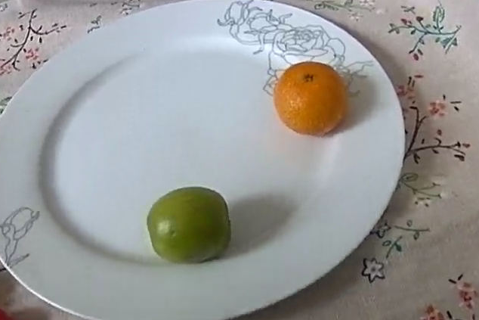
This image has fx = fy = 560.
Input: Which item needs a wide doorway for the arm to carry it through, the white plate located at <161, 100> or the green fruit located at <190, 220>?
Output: the white plate
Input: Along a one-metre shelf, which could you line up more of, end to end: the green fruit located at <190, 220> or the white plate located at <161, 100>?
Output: the green fruit
